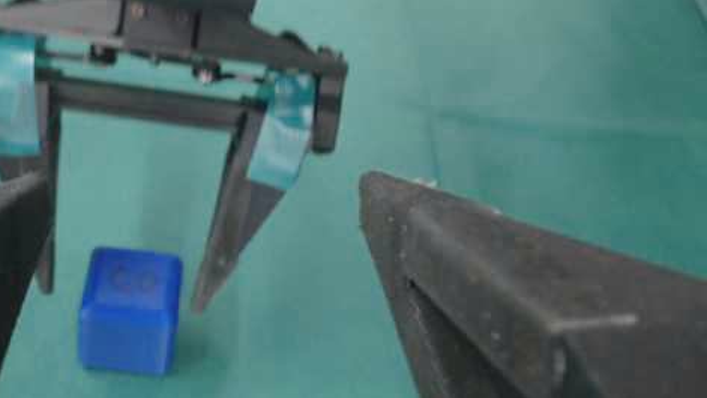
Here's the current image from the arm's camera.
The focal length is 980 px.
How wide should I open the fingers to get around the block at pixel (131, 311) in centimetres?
3.9
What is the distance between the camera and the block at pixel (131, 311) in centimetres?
39.4
